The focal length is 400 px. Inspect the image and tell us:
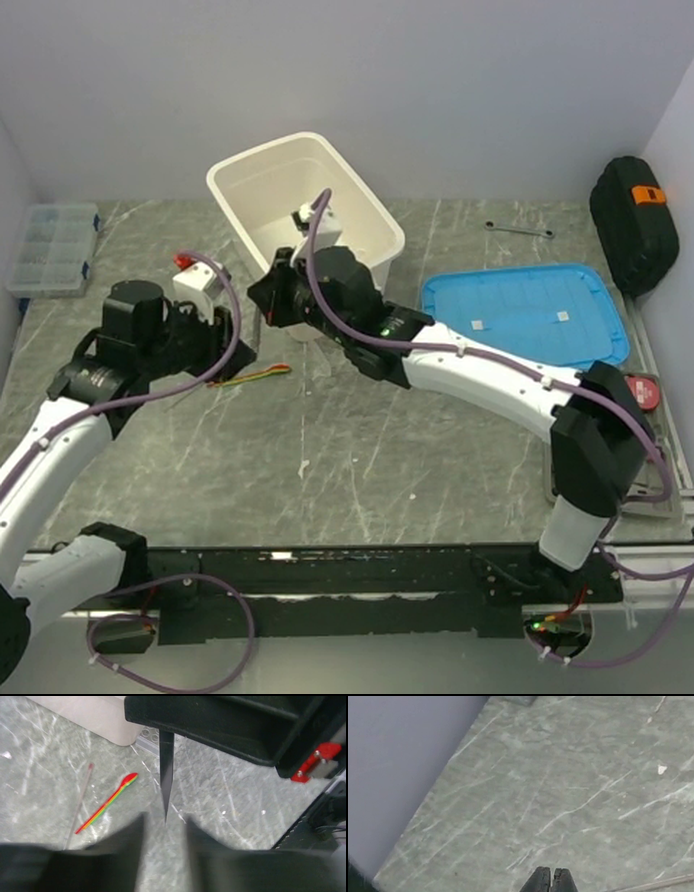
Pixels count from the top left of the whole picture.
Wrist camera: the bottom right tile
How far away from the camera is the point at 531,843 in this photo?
0.47m

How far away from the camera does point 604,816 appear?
1.393 feet

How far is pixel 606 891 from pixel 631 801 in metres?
0.10

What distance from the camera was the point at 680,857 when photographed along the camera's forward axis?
0.36 metres

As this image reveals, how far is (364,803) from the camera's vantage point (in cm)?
59.8

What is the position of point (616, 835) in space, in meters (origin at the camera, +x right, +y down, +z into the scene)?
(0.101, 0.044, 0.407)

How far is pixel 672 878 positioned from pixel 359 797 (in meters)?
0.45

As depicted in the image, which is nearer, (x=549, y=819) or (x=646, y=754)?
(x=646, y=754)

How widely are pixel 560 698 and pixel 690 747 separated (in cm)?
20.7

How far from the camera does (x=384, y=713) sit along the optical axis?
1.896 ft

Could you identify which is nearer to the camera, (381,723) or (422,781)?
(381,723)

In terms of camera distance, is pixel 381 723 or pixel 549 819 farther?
pixel 381 723

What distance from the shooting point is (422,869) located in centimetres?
55.7

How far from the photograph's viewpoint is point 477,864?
502 millimetres

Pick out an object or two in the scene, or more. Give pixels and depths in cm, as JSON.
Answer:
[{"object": "table", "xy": [584, 792], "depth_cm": 45.5}]

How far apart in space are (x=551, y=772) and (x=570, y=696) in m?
0.11

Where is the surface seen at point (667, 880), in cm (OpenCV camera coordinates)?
(13.8, 8.2, 35.4)

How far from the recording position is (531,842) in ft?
1.53
